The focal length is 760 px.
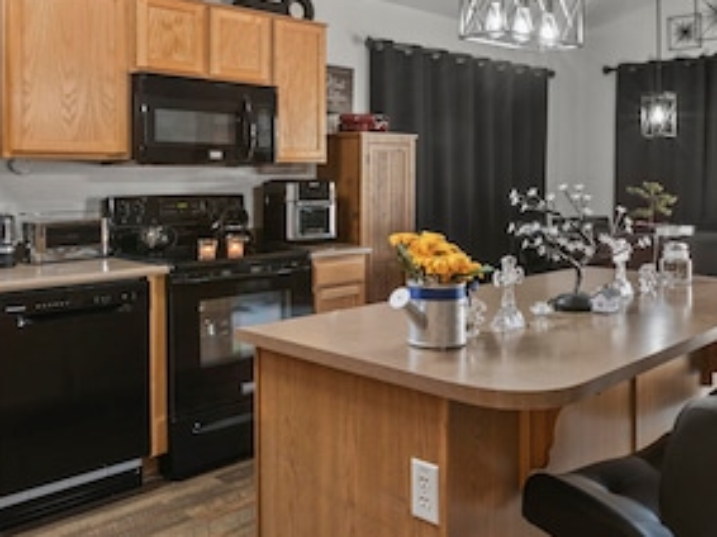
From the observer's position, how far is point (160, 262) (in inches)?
136

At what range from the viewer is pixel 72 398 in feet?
10.2

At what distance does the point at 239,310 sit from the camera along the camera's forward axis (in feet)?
11.9

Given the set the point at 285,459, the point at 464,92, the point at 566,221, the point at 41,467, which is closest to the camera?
the point at 285,459

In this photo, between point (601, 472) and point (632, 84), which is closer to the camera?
point (601, 472)

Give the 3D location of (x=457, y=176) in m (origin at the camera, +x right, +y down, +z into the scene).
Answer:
(0.71, -0.68, 5.39)

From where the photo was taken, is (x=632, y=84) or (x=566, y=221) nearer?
(x=566, y=221)

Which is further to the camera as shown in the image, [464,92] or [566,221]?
[464,92]

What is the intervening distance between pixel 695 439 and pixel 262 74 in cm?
313

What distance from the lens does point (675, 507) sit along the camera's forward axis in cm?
142

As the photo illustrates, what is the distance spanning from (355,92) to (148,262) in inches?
79.5

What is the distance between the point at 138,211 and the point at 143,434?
1133mm

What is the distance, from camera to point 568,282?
9.52 feet

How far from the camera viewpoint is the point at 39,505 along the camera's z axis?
3.09 metres

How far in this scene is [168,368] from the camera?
3.38m

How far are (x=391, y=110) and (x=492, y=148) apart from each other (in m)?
1.03

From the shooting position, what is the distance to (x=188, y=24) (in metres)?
3.64

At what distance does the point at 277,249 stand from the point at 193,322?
86 centimetres

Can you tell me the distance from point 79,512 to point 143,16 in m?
2.14

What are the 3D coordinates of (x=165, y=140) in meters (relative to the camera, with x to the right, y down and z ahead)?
(-0.91, -0.62, 3.62)

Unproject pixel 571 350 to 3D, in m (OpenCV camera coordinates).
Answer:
(0.50, 0.19, 1.80)

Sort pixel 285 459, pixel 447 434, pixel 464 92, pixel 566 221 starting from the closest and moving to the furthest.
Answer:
pixel 447 434 → pixel 285 459 → pixel 566 221 → pixel 464 92

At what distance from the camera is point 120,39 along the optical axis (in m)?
3.43
